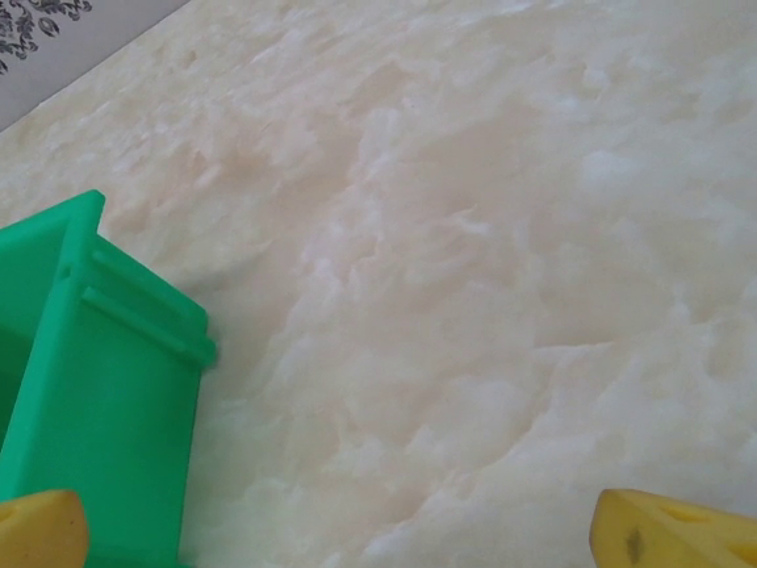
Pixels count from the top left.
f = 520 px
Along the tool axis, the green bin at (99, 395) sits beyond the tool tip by 3in.
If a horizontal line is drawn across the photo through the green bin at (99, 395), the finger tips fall below it.
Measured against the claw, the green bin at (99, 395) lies left.
